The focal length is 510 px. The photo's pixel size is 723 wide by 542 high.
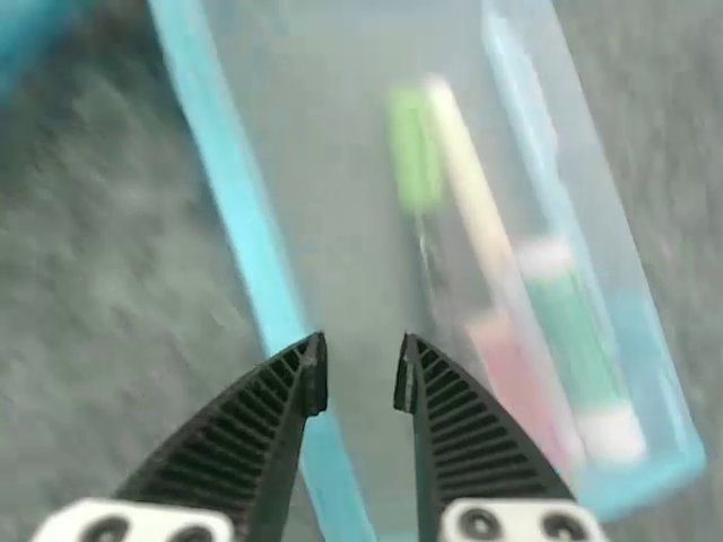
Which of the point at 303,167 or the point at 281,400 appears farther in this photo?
the point at 303,167

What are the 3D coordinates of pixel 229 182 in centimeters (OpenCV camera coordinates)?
(-4.4, -2.7, 15.6)

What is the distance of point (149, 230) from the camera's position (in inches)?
5.86

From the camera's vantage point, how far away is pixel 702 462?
19.5cm

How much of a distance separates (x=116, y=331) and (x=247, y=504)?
0.285ft

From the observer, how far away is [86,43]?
0.149m

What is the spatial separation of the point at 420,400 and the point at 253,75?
0.115 meters

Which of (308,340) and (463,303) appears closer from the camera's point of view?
(308,340)

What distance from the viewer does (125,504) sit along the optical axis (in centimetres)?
7.3

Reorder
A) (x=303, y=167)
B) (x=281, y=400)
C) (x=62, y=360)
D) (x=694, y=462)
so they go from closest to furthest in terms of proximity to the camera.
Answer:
(x=281, y=400) → (x=62, y=360) → (x=303, y=167) → (x=694, y=462)

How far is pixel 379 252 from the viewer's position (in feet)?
0.549

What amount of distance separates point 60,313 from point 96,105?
6.1cm

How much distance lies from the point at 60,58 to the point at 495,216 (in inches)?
5.66

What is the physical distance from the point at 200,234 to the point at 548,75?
0.139 metres

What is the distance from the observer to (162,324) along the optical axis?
0.484ft

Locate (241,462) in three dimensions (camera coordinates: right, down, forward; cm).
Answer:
(-2.2, 3.2, 8.7)

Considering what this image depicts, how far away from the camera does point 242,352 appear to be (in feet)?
0.501

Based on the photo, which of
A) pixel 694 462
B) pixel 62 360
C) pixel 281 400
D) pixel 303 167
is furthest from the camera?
pixel 694 462

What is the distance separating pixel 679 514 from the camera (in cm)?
19.0

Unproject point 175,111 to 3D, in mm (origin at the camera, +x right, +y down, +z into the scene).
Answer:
(-59, -48, 154)

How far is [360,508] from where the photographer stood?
0.159m

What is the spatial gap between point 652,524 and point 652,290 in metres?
0.086

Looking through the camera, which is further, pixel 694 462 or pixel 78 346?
pixel 694 462
